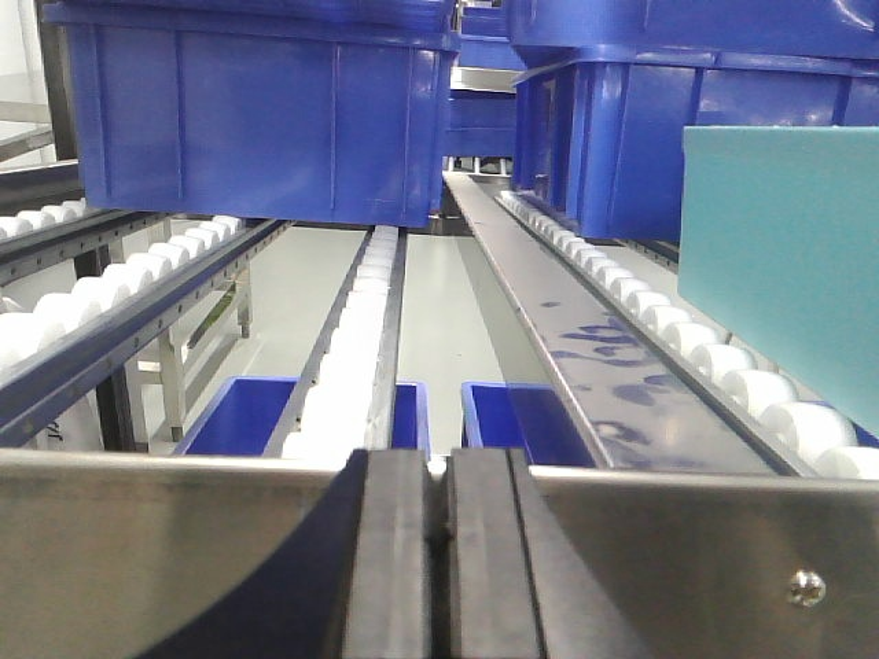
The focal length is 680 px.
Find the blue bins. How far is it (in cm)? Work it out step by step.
Position in the image: (260, 124)
Opposite edges: (74, 113), (447, 113)
Span in pixels = 447 - 74 = 373 px
Physical span ≈ 31.8 cm
Depth = focal length × physical span / span in pixels = 680 × 31.8 / 373 = 58.0 cm
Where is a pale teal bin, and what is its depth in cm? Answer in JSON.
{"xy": [784, 261], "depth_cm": 30.8}
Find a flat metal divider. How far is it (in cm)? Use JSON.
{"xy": [577, 357], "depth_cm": 29.6}
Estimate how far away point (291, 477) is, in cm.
15.3
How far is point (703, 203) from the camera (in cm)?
39.6
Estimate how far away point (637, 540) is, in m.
0.15
